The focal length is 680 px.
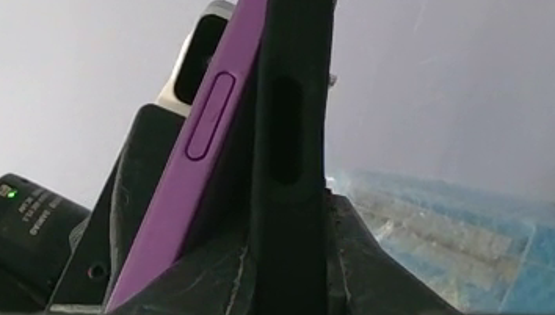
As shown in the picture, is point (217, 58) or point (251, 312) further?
point (217, 58)

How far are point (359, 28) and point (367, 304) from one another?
22.09 inches

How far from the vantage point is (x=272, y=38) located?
0.392 feet

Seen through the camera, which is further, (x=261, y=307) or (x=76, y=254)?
(x=76, y=254)

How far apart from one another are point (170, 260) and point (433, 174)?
57.2 cm

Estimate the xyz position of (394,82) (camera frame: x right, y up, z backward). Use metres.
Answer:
(0.111, 0.071, -0.636)

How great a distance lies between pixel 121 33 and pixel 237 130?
0.563 metres

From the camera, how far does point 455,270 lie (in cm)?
48.4

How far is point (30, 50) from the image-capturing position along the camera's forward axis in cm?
67.3

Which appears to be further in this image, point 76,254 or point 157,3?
point 157,3

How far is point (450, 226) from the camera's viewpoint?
48.5 centimetres

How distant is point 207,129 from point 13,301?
214 mm

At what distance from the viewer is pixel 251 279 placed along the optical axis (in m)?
0.097

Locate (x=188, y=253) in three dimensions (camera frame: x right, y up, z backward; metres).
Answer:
(-0.014, -0.015, -0.106)

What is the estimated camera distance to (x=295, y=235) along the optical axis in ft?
0.338

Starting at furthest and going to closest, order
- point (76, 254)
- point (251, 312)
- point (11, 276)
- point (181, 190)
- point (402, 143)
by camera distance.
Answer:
point (402, 143) → point (11, 276) → point (76, 254) → point (181, 190) → point (251, 312)

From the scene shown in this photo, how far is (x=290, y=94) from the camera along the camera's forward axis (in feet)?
0.381

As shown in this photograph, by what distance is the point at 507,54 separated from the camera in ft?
2.014

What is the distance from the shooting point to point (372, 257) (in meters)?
0.103

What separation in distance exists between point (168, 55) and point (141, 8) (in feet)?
0.166

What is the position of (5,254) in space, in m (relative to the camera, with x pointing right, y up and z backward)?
(-0.116, -0.041, -0.297)

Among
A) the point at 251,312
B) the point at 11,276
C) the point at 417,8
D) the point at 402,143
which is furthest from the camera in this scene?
the point at 402,143

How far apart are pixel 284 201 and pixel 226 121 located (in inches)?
0.93
